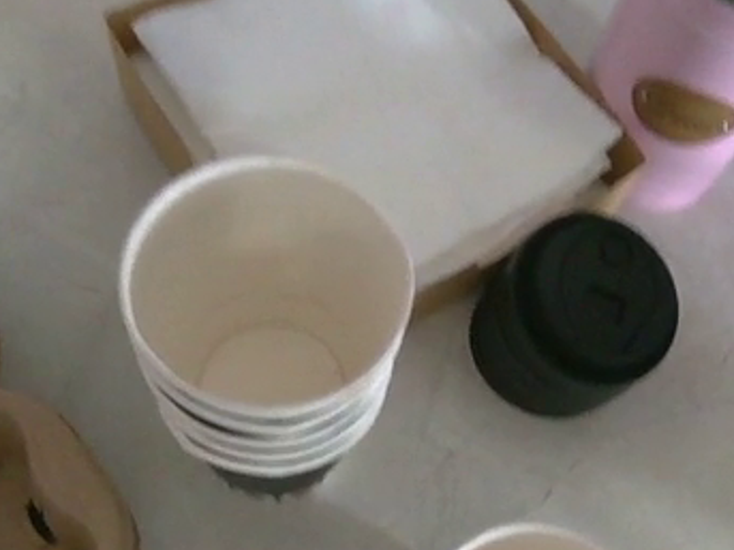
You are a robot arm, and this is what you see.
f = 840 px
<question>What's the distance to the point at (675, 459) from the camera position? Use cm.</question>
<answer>43.2 centimeters</answer>
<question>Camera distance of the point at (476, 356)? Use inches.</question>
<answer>17.2 inches</answer>
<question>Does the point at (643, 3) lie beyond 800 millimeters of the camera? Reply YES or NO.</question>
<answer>NO</answer>
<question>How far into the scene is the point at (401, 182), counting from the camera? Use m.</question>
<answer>0.457 meters</answer>
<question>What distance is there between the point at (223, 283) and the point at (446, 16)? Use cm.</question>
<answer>24.8 centimeters</answer>
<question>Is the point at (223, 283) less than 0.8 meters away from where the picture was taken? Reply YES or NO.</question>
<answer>YES</answer>
